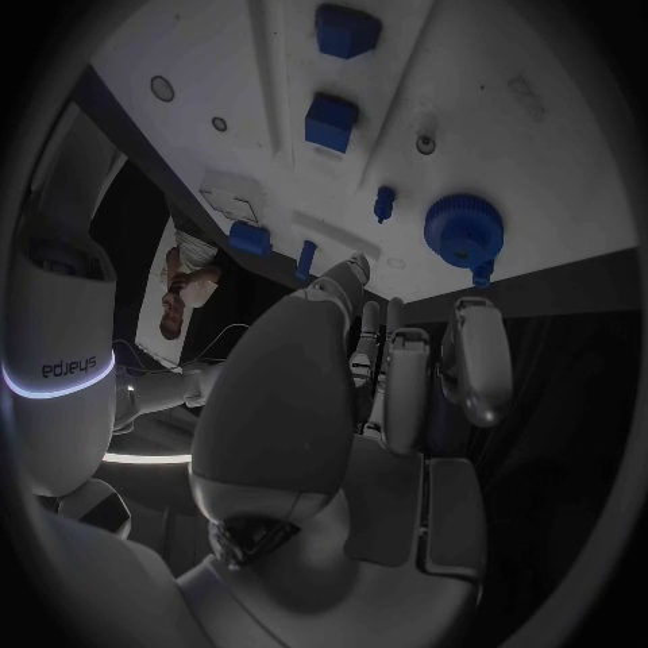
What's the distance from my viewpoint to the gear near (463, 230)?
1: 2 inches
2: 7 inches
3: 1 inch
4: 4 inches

4

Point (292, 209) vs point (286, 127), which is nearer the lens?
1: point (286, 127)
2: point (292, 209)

1

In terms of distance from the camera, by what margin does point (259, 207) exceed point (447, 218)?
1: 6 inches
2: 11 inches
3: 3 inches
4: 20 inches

3

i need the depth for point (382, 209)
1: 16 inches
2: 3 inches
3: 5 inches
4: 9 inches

3

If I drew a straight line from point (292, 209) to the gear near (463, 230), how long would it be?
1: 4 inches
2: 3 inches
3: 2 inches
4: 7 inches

4

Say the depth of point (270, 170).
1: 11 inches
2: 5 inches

2

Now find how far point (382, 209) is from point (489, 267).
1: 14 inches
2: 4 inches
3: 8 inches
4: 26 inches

2

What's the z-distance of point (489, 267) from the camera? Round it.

5 inches.

